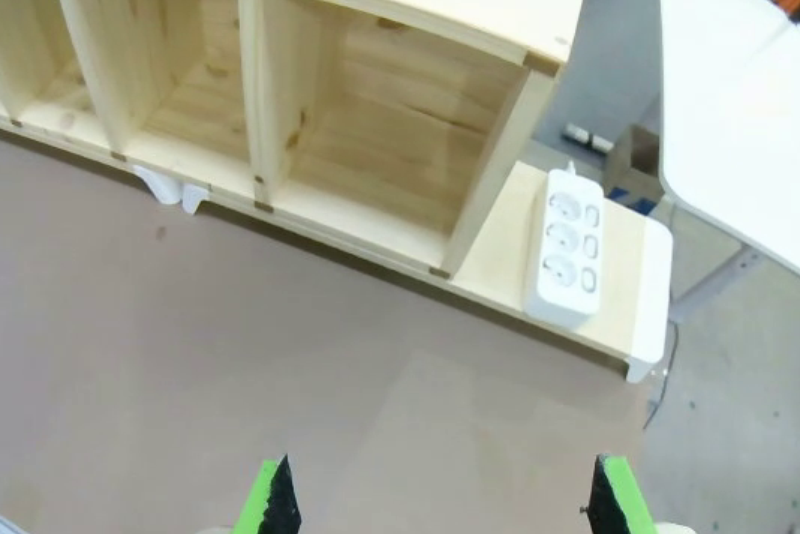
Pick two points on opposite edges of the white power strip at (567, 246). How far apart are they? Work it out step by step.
Actual span ≈ 7.6 cm
Edges: (530, 243), (601, 250)
Apparent span = √((601 - 530)² + (250 - 243)²) = 71 px
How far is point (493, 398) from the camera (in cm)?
56.0
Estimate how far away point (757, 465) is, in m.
1.614
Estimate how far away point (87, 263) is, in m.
0.520
